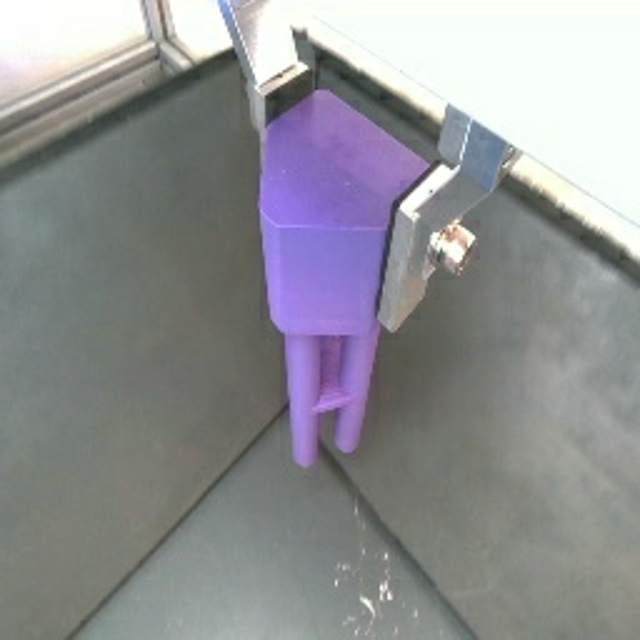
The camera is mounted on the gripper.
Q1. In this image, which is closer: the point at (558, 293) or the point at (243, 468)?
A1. The point at (558, 293).

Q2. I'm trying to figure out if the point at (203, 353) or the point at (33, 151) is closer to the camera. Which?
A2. The point at (33, 151).

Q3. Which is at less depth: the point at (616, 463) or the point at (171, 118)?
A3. The point at (616, 463).

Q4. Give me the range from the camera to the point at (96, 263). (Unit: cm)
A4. 26.3 cm.

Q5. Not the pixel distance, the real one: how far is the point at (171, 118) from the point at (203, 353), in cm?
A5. 13.3 cm.

